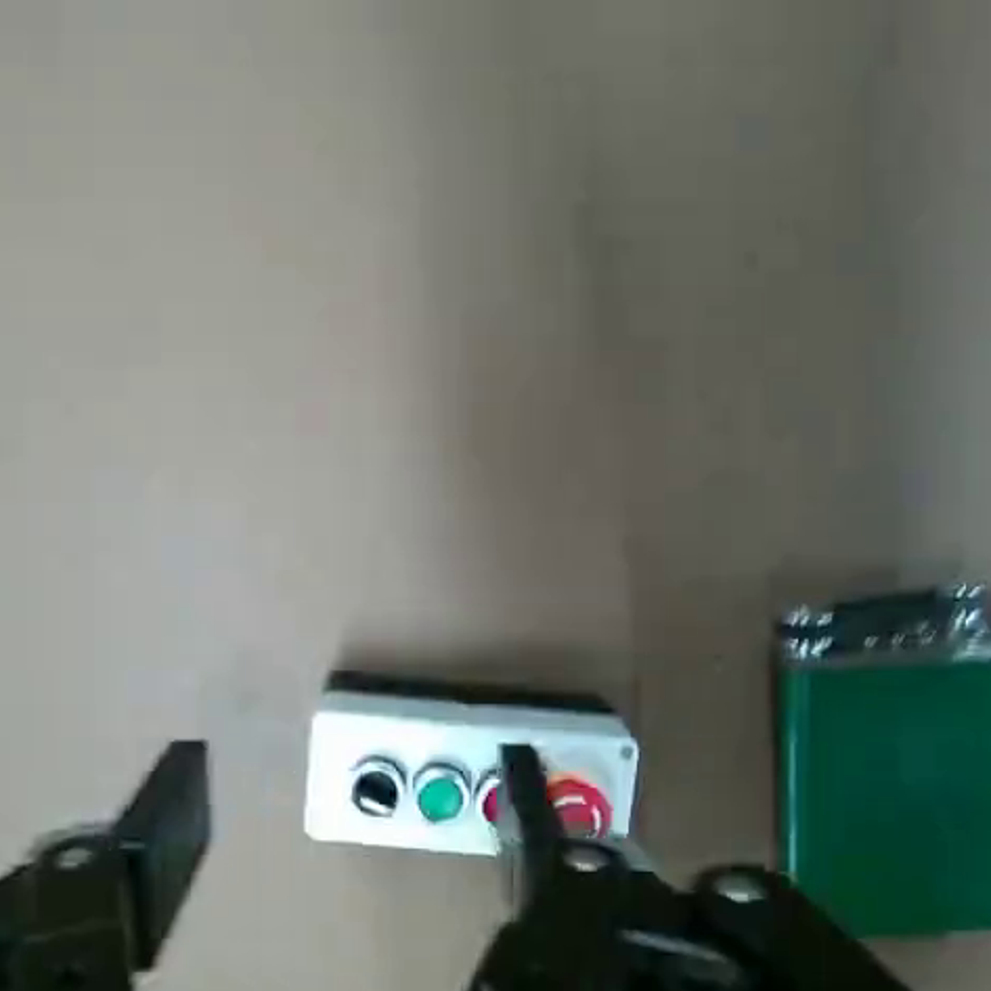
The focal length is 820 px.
Q1. is it lined up with the control box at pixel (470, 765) within 5cm or not
Write 1 for yes and 0 for no.
A1. 0

Q2. What's the along-axis gap between the gripper tips and the control box? Give it in cm. Reply in plain English.
A2. In the pointing direction, the distance still to close between the jaws and the control box is 25.3cm.

